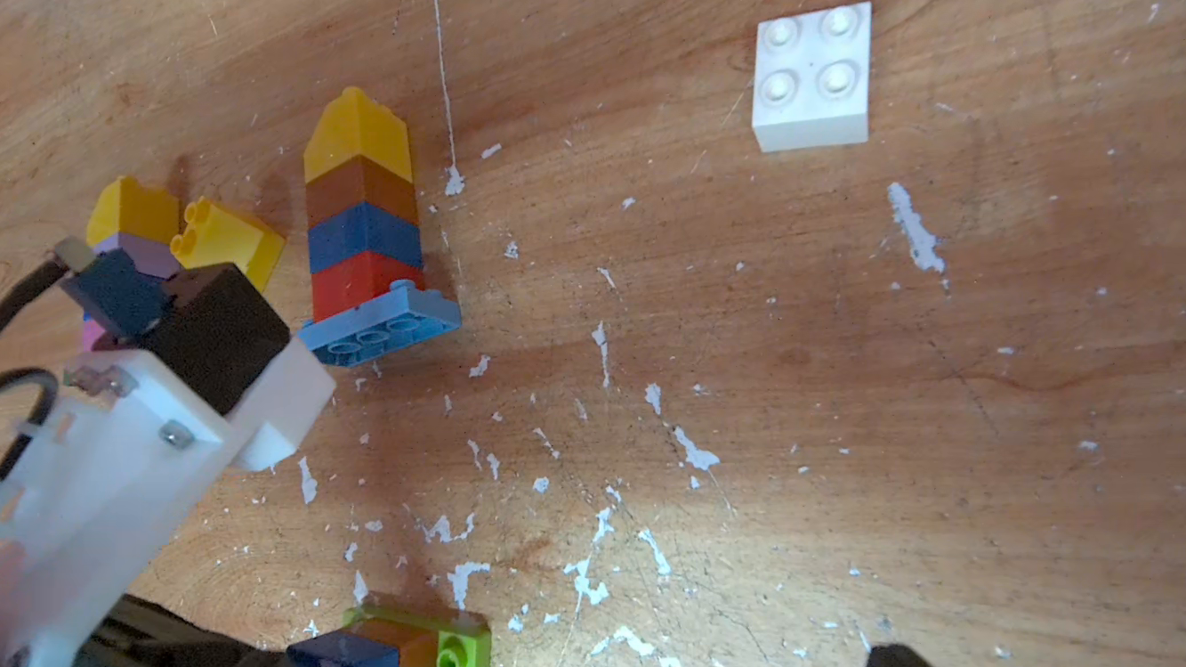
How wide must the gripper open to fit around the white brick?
3.2 cm
